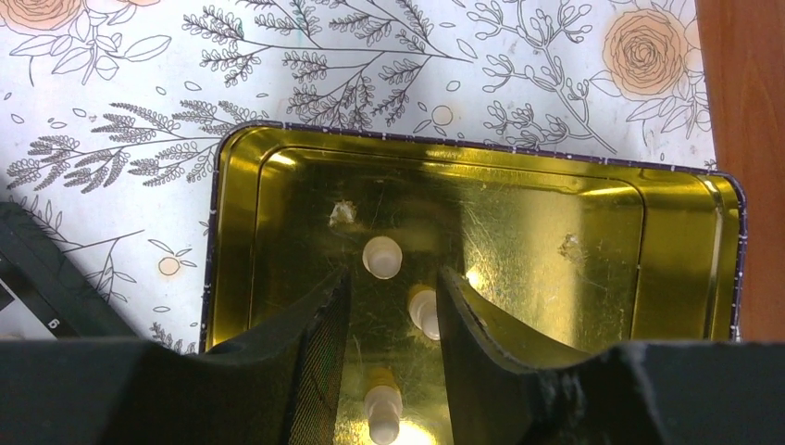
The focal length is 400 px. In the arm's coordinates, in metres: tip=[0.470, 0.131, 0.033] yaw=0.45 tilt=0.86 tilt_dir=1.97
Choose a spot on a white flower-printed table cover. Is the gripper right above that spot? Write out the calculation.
White flower-printed table cover: pixel (134, 76)
Spot straight below the gripper: (392, 272)
Error right in the image ≈ -0.108 m
Error up in the image ≈ 0.081 m
Image right, in the arm's axes = (cos(yaw), sin(yaw)) = (cos(0.45), sin(0.45)) = (0.900, 0.435)
Image up, in the arm's axes = (-sin(yaw), cos(yaw)) = (-0.435, 0.900)
Move = error right × image right + error up × image up = -0.108 × (0.900, 0.435) + 0.081 × (-0.435, 0.900) = (-0.132, 0.026) m
Goal = tip + move = (0.470, 0.131) + (-0.132, 0.026) = (0.338, 0.157) m
Distance to move = √((-0.132)² + 0.026²) = 0.135 m
Lined up (within 0.02 m)? 0.135 ≥ 0.02, so no
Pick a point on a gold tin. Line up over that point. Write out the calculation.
Gold tin: pixel (595, 241)
Spot straight below the gripper: (392, 272)
Error right in the image ≈ 0.091 m
Error up in the image ≈ 0.011 m
Image right, in the arm's axes = (cos(yaw), sin(yaw)) = (cos(0.45), sin(0.45)) = (0.900, 0.435)
Image up, in the arm's axes = (-sin(yaw), cos(yaw)) = (-0.435, 0.900)
Move = error right × image right + error up × image up = 0.091 × (0.900, 0.435) + 0.011 × (-0.435, 0.900) = (0.077, 0.049) m
Goal = tip + move = (0.470, 0.131) + (0.077, 0.049) = (0.547, 0.180) m
Distance to move = √(0.077² + 0.049²) = 0.091 m
Lined up already (within 0.02 m)? 0.091 ≥ 0.02, so no
